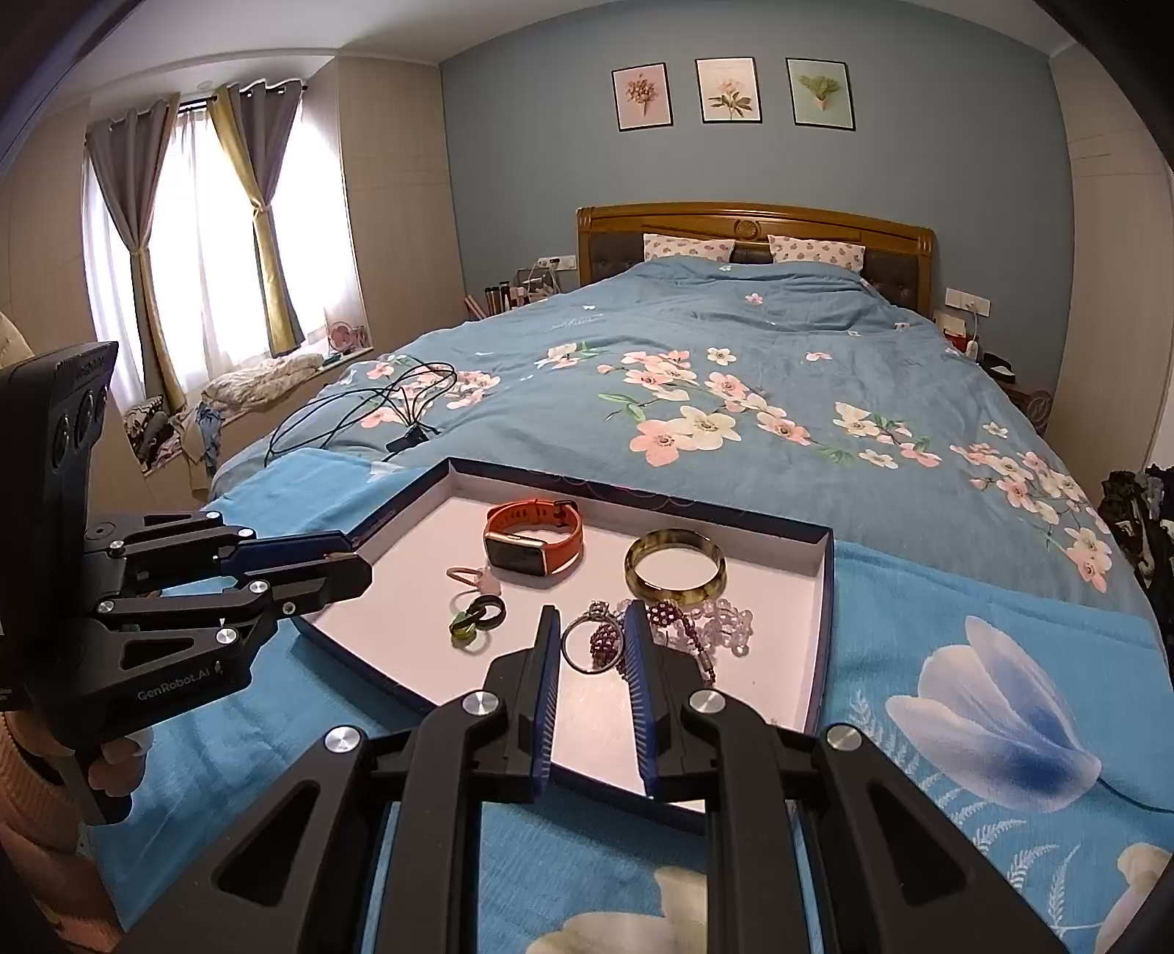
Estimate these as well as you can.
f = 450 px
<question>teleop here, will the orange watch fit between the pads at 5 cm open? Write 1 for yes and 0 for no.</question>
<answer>0</answer>
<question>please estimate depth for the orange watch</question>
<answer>27.6 cm</answer>
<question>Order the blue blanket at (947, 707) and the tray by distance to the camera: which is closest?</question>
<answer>the blue blanket</answer>
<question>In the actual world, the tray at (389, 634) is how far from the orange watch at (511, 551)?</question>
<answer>9.3 cm</answer>
